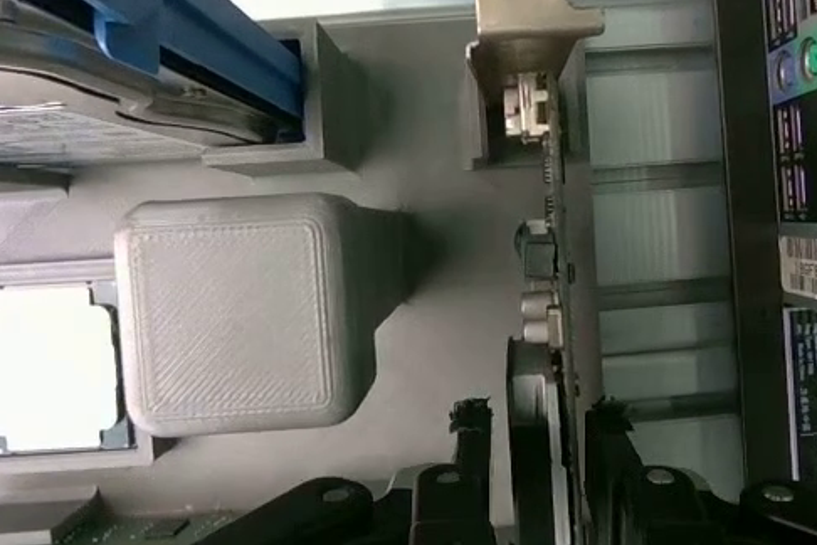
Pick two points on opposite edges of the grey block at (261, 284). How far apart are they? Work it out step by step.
Real span ≈ 2.7 cm
Edges: (256, 198), (270, 430)
Apparent span = √((270 − 256)² + (430 − 198)²) = 232 px
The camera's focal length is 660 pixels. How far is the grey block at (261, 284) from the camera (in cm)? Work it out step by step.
Depth = focal length × real span / apparent span = 660 × 2.7 / 232 = 7.7 cm
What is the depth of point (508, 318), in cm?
21.8
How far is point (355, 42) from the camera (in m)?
0.215
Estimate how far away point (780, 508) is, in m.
0.097
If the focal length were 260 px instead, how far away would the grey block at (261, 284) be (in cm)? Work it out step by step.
Depth = focal length × real span / apparent span = 260 × 2.7 / 232 = 3.0 cm
